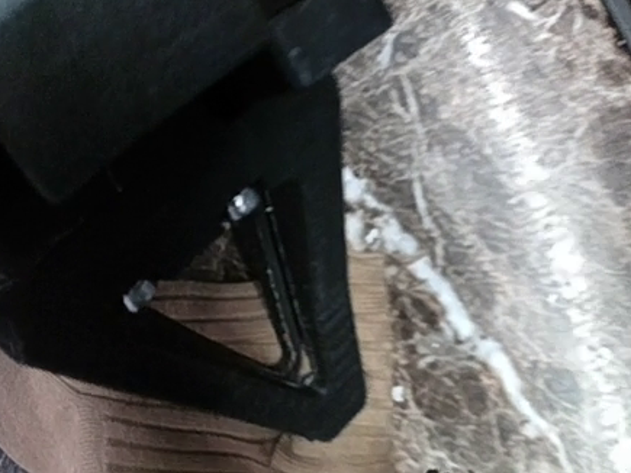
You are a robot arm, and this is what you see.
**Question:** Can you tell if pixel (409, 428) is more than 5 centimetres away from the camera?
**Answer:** yes

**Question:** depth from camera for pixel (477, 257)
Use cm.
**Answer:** 12.4 centimetres.

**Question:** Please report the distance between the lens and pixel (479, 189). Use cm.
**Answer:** I'd say 12.5 centimetres.

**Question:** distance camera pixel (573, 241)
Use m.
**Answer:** Pixel (573, 241) sits about 0.119 metres away.

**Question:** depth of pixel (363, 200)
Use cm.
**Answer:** Estimated at 13.1 centimetres.

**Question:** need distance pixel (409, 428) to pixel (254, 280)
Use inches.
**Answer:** Approximately 2.2 inches.

